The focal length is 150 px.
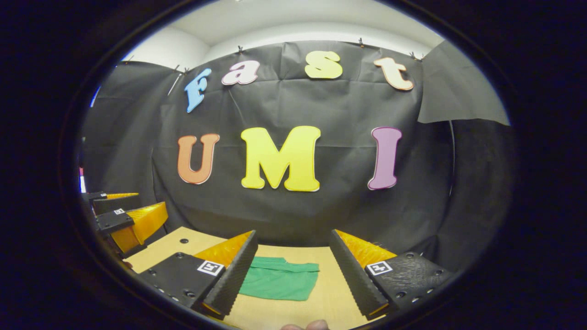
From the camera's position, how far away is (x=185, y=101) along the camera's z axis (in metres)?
0.431

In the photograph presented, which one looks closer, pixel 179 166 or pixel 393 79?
pixel 393 79

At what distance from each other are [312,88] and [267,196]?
40.7cm

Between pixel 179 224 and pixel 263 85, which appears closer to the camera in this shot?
pixel 263 85

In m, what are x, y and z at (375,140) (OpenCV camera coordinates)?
(0.246, -0.098, 0.389)

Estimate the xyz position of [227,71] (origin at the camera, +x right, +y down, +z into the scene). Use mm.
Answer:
(-253, -416, 396)

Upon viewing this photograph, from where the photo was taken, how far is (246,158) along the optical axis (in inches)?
17.28

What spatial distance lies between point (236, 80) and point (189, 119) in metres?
0.253

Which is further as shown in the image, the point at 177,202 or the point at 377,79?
the point at 177,202

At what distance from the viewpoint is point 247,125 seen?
1.390 feet

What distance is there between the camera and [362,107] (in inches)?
14.89

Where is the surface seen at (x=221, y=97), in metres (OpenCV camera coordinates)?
(-0.255, -0.284, 0.414)

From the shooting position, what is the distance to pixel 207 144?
0.446m

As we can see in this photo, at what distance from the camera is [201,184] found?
47.2cm

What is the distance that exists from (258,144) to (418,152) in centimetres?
53.3

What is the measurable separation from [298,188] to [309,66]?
0.453 metres

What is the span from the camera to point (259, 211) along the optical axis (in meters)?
0.462

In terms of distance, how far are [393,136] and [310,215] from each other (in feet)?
1.286

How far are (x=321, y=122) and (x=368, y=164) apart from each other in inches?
7.88

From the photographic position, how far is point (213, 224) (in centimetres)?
49.6

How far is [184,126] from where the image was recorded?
0.446m
